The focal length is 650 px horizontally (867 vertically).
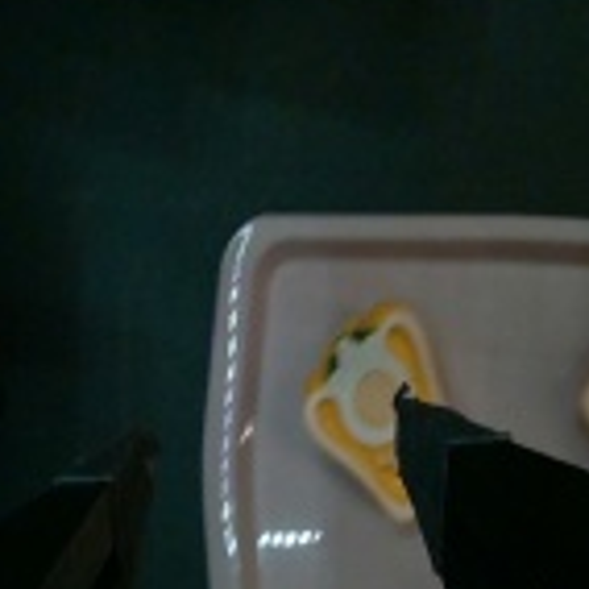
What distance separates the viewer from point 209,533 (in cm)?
26.0

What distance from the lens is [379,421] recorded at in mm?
238

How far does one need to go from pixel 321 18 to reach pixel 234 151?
0.168 feet

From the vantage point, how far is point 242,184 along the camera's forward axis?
0.262m

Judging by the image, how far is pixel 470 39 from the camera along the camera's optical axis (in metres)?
0.253

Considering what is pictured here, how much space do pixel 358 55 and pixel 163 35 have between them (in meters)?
0.078

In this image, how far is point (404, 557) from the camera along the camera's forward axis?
25.8cm

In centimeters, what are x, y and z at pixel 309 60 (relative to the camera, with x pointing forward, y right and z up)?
(25.9, 0.5, 6.8)

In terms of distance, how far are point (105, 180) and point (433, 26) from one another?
137 millimetres

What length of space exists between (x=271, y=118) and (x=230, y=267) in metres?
0.047

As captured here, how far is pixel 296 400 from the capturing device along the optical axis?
26.1 cm

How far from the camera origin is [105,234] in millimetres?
267

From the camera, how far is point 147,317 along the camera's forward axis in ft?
0.873

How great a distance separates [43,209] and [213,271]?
0.247 feet

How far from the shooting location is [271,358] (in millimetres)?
261

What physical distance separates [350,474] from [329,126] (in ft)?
0.341

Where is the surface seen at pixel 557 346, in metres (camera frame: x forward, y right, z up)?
(0.252, 0.100, -0.015)

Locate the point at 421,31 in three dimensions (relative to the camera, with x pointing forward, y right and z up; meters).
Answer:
(0.255, 0.048, 0.075)
